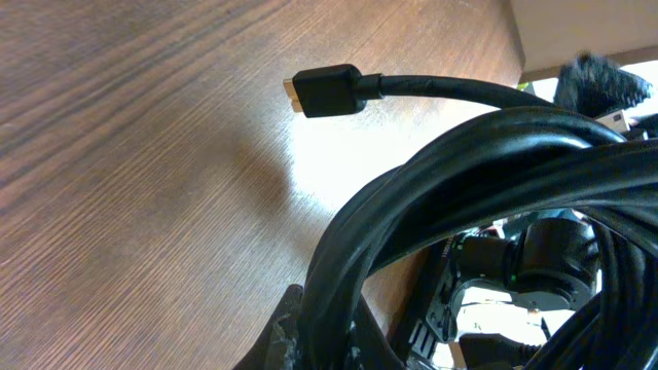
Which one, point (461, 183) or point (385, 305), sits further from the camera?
point (385, 305)

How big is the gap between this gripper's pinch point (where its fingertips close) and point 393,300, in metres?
0.298

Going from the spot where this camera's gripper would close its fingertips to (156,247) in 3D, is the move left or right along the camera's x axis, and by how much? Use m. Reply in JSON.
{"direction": "left", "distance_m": 0.104}

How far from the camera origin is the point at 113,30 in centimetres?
18.8

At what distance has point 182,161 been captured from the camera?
0.701 ft

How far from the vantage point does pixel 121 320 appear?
0.616 feet

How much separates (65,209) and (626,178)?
0.731 feet

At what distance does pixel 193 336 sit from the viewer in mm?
216

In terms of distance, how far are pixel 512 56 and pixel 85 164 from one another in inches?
29.68

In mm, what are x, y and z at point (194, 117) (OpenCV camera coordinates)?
(-89, -45, 220)

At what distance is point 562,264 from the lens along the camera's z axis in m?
0.309

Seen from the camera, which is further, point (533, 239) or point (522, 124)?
point (533, 239)

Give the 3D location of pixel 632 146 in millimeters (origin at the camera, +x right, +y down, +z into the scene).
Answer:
(60, -8, 65)

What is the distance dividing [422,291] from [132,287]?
30.3 cm

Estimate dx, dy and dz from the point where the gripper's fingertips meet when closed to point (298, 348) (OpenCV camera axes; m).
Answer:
(-0.005, -0.003, -0.032)

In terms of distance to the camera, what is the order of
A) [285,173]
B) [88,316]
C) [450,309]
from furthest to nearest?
[450,309] → [285,173] → [88,316]

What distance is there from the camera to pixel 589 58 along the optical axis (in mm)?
183

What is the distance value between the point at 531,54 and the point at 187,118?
0.780 m

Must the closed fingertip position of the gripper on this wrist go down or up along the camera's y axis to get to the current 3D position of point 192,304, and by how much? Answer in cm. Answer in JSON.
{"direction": "down", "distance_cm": 4.4}

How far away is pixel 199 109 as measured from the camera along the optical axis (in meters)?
0.222

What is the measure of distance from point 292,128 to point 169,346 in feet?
0.580

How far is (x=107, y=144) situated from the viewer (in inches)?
7.28

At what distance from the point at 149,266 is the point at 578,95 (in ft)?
0.908

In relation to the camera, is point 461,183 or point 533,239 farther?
point 533,239

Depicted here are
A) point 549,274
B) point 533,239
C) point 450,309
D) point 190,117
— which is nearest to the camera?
point 190,117

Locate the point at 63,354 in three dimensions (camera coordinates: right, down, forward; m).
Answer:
(-0.137, 0.087, 0.170)

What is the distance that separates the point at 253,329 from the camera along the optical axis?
24.7 cm
